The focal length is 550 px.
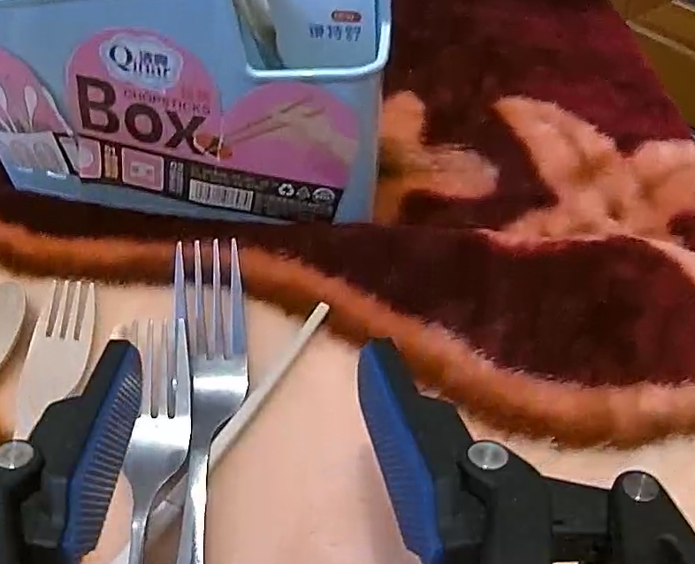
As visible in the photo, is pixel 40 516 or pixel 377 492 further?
pixel 377 492

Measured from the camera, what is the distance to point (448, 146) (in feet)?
0.836

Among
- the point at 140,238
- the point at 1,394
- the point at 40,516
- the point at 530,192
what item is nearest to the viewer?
the point at 40,516

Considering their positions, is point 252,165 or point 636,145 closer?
point 252,165

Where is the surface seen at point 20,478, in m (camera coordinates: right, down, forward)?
(-0.047, 0.032, 0.067)

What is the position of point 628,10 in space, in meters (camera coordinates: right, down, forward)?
(0.746, -0.640, 1.116)

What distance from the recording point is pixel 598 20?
343mm

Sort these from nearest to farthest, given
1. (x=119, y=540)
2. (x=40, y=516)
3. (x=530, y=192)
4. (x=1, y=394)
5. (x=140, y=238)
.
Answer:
(x=40, y=516), (x=119, y=540), (x=1, y=394), (x=140, y=238), (x=530, y=192)

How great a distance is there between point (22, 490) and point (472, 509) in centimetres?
6.8

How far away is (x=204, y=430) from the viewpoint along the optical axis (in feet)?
0.539

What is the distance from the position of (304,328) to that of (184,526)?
79mm

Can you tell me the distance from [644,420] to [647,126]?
0.173 meters

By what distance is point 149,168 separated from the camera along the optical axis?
0.671 feet

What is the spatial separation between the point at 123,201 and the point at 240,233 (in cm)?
5.8

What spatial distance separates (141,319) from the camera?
189 mm

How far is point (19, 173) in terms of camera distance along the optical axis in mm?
228

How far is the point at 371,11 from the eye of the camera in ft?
0.660

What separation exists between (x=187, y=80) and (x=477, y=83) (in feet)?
0.581

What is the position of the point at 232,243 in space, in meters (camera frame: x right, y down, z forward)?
(-0.046, -0.015, 0.213)

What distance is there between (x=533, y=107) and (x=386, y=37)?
0.124 metres

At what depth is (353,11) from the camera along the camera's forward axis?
20.2 centimetres

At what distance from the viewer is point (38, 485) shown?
70 mm
